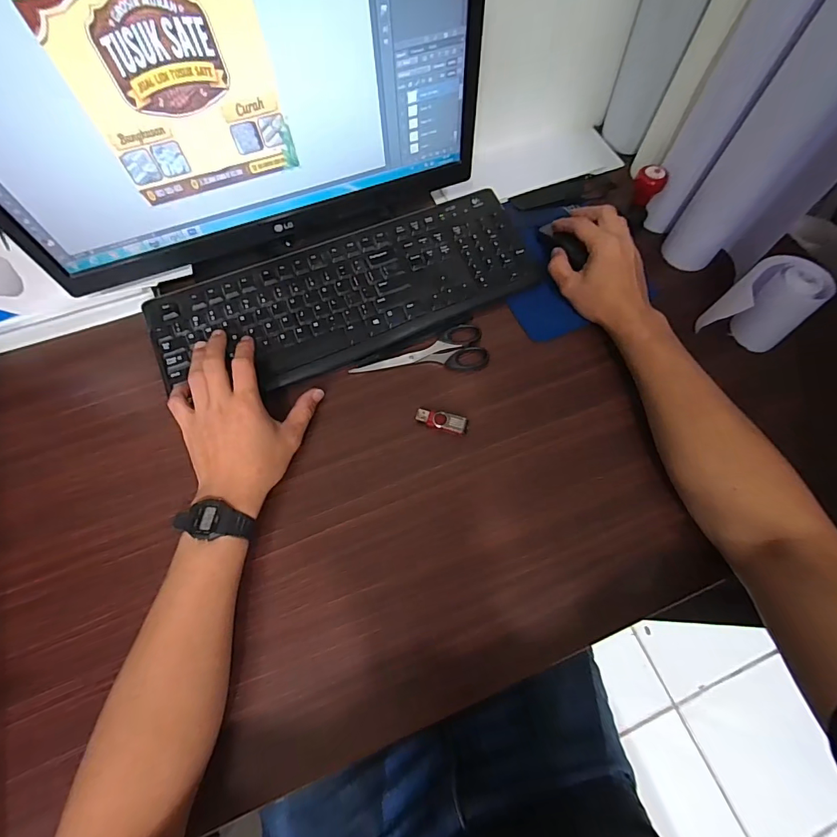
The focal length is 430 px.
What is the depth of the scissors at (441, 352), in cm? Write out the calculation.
Opposite edges: (350, 369), (485, 366)
Physical size across the view ≈ 15.2 cm
Size in pixels = √((485 - 350)² + (369 - 366)²) = 135 px
Distance = focal length · physical size / size in pixels = 430 · 15.2 / 135 = 48.4 cm
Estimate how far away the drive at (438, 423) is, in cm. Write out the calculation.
Opposite edges: (415, 414), (467, 427)
Physical size across the view ≈ 5.6 cm
Size in pixels = √((467 - 415)² + (427 - 414)²) = 54 px
Distance = focal length · physical size / size in pixels = 430 · 5.6 / 54 = 44.6 cm
